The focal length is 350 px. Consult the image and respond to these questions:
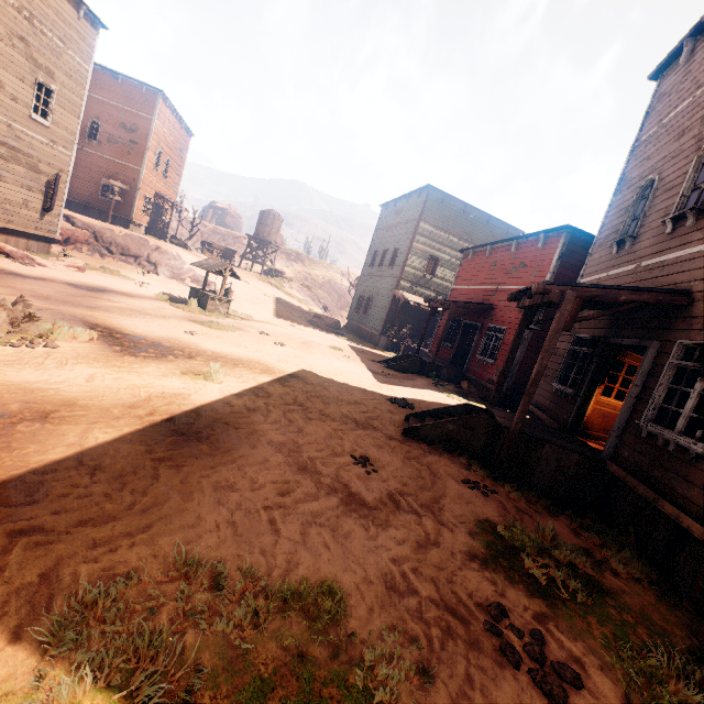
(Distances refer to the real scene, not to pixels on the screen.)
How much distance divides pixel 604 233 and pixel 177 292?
63.6ft

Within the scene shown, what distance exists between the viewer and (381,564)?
11.2 ft

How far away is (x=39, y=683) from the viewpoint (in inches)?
69.7

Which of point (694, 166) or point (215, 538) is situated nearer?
point (215, 538)

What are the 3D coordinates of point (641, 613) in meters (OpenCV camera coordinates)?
(3.14, 2.83, 3.81)

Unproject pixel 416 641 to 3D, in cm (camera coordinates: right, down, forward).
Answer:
(49, 222, 270)

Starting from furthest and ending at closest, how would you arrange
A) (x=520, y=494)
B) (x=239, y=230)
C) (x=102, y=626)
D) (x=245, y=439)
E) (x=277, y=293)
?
(x=239, y=230), (x=277, y=293), (x=520, y=494), (x=245, y=439), (x=102, y=626)

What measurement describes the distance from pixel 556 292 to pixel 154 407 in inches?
270

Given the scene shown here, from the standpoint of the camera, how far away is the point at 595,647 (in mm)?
3180

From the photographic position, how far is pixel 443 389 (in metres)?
12.8

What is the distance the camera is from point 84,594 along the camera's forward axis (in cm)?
225

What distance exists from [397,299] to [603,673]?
20836 millimetres

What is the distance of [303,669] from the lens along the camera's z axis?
230 cm

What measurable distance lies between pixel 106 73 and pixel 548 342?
37.1 m

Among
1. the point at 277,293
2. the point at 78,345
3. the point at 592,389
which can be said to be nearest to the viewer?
the point at 78,345

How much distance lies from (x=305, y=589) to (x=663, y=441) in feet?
18.9

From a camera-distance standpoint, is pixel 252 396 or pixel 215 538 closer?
pixel 215 538

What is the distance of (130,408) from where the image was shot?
194 inches

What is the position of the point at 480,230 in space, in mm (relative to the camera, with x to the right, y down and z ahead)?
(9016, -8552, 24766)

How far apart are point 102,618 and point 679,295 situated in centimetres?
846

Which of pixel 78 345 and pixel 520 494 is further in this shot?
pixel 78 345

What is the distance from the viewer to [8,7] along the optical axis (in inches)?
510

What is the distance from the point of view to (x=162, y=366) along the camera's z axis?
6.89 m
